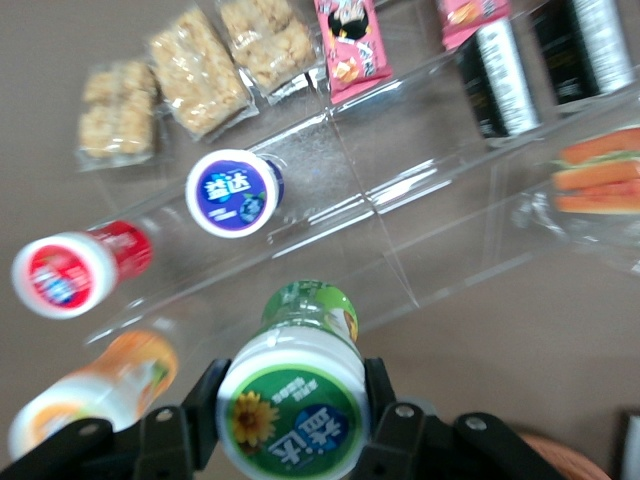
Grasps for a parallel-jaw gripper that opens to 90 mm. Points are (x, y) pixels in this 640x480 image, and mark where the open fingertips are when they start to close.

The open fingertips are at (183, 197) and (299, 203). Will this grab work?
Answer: Yes

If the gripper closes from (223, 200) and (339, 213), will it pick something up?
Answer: No

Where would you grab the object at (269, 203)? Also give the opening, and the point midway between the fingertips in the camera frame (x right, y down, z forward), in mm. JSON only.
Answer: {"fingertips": [[225, 136], [257, 243]], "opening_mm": 76, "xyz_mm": [-58, -35, 269]}

